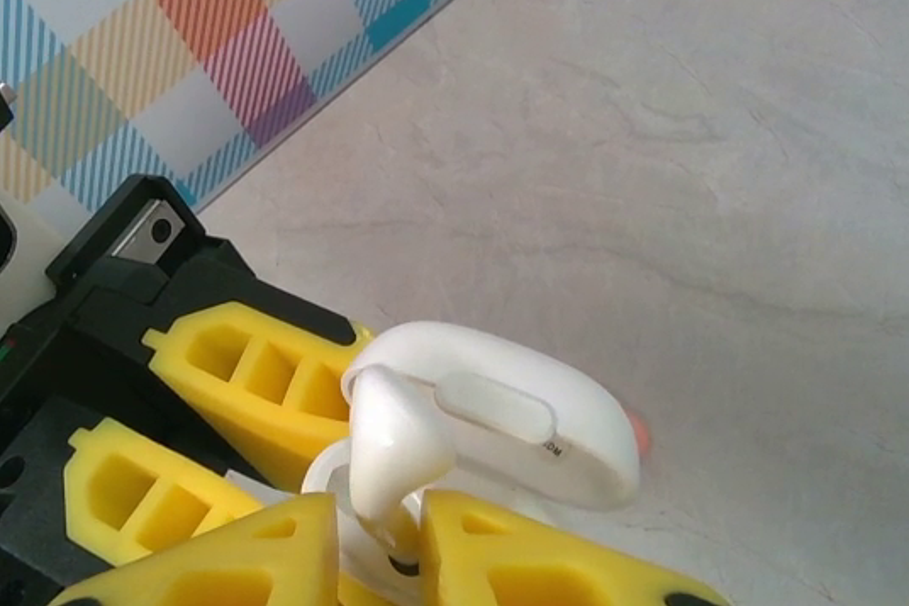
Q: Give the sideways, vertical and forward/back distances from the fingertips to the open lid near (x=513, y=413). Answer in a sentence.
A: The three-part move needed to put the fingertips on the open lid near (x=513, y=413) is 0.7 inches right, 0.7 inches up and 0.2 inches forward.
